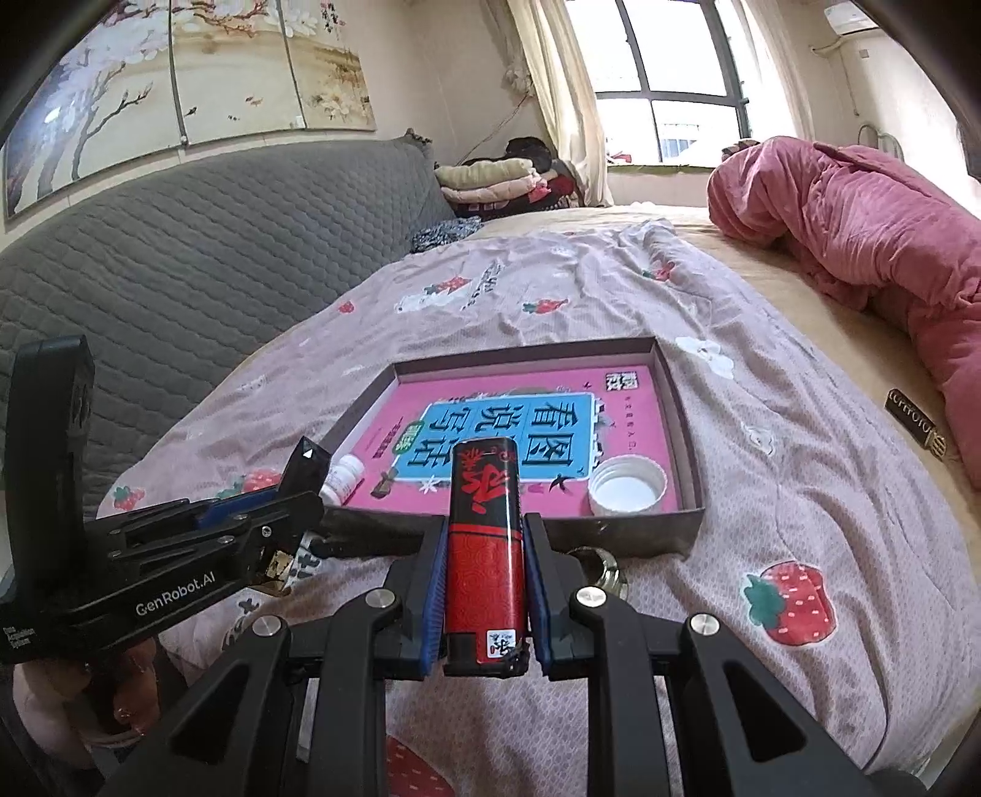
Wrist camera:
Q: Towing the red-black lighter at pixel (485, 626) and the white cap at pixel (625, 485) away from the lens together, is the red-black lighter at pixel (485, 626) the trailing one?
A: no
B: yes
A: B
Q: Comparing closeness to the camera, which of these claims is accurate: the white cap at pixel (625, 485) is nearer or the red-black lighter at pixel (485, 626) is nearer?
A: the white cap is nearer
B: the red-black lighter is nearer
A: B
